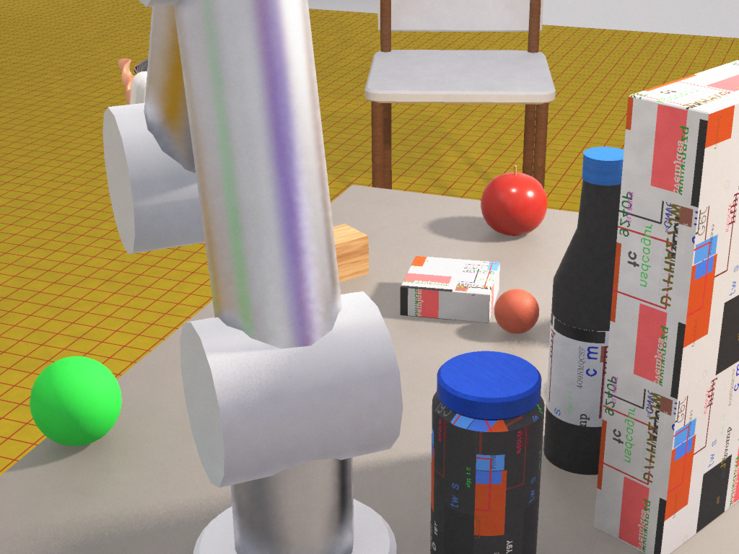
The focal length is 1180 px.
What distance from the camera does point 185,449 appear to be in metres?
0.883

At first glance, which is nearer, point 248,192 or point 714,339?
point 248,192

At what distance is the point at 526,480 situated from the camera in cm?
70.1

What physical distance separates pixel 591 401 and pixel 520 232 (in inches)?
17.54

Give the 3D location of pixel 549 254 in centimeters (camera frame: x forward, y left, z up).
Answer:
(121.8, -18.6, 2.3)

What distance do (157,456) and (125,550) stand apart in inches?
4.40

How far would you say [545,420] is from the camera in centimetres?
86.2

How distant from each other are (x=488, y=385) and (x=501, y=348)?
0.341m

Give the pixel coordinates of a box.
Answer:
(450, 289)

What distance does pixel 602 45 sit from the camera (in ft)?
16.771

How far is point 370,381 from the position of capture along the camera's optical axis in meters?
0.643

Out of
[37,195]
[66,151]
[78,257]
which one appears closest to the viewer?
[78,257]

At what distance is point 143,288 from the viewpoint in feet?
9.285

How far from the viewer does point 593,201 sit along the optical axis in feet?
2.561

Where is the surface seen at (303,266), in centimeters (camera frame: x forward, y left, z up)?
(63.2, 3.5, 0.6)

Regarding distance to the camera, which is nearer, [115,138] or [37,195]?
[115,138]

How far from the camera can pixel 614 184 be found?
773 millimetres

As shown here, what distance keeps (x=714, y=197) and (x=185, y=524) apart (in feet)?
1.328

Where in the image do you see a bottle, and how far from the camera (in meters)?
(583, 319), 0.799 meters
